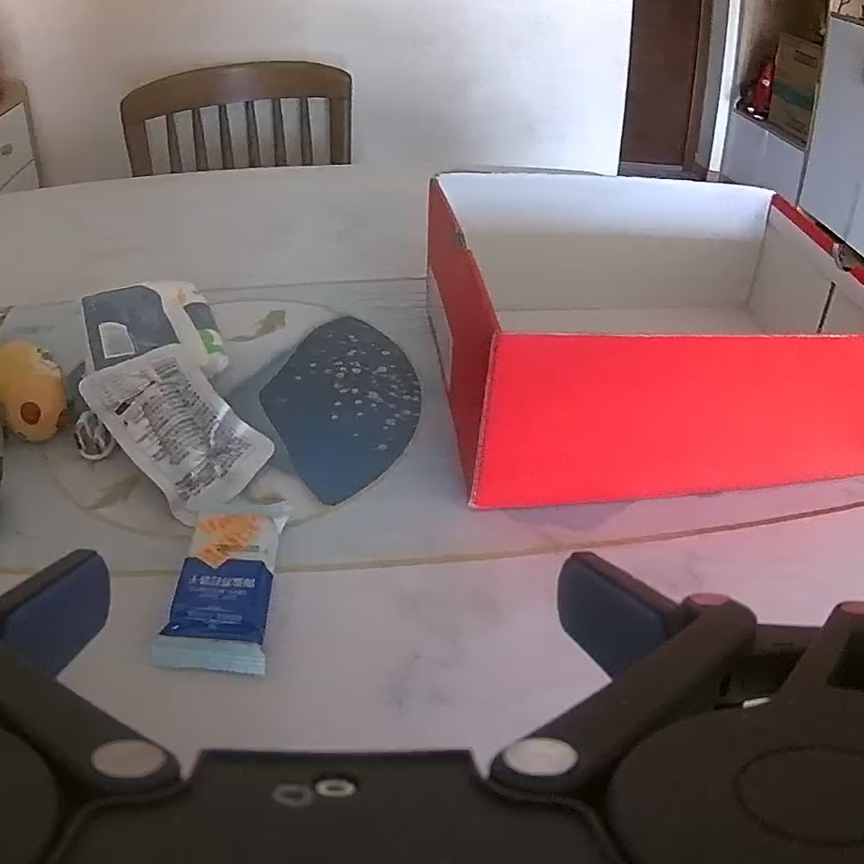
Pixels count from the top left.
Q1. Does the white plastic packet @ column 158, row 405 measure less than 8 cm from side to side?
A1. yes

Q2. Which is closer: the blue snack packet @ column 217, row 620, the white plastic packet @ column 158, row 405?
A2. the blue snack packet

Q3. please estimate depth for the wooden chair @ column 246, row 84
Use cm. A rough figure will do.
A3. about 123 cm

